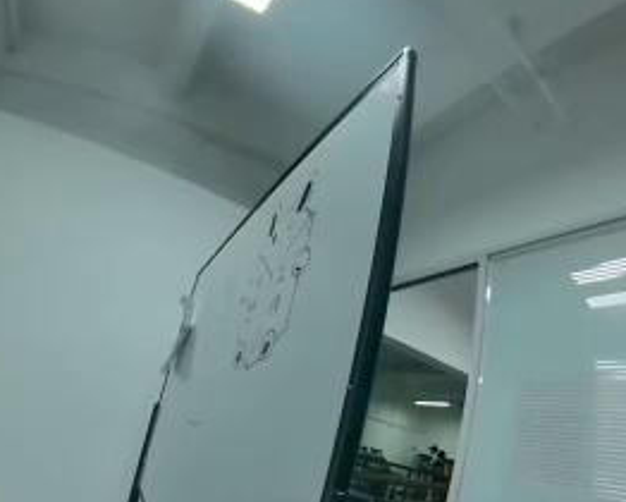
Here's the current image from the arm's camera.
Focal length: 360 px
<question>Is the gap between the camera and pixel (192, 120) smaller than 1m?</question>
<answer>no</answer>
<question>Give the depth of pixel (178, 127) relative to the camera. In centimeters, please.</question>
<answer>256.6</answer>
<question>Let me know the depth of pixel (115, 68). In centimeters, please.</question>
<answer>244.8</answer>
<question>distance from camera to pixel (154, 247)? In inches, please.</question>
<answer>81.3</answer>
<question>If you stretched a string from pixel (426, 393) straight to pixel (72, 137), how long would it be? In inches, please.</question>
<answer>117.3</answer>
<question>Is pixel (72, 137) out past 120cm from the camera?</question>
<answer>yes</answer>
